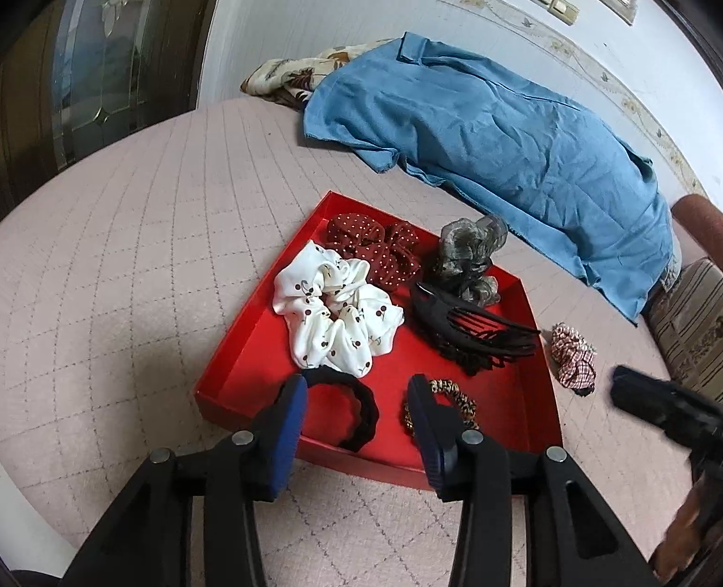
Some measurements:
Query: Which of these two is further from the camera: the white cherry-print scrunchie at 335,316, the grey sheer scrunchie at 472,255?
A: the grey sheer scrunchie
B: the white cherry-print scrunchie
Result: A: the grey sheer scrunchie
Query: How much distance separates the camera from the red tray at 248,349?
A: 4.5 centimetres
B: 6.9 centimetres
C: 10.7 centimetres
D: 16.6 centimetres
Result: D: 16.6 centimetres
Query: Determine the distance from the dark red dotted scrunchie at 375,246 to point 547,103.
A: 15.3 centimetres
B: 43.7 centimetres
C: 74.0 centimetres
D: 25.8 centimetres
Result: C: 74.0 centimetres
Query: The dark red dotted scrunchie at 375,246 vs the blue shirt at 502,129, which is nearer the lens?
A: the blue shirt
B: the dark red dotted scrunchie
Result: B: the dark red dotted scrunchie
Query: How much distance lies between the red tray at 248,349 and the grey sheer scrunchie at 472,255, point to point?
A: 159.8 centimetres
B: 77.9 centimetres
C: 18.5 centimetres
D: 38.0 centimetres
Result: C: 18.5 centimetres
Query: Find out if the black scrunchie at 356,410 is farther than 30 centimetres from the camera
A: No
B: Yes
Result: A: No
Query: Distance of point 547,103 from the lens?
A: 52.5 centimetres
B: 28.0 centimetres
Result: A: 52.5 centimetres
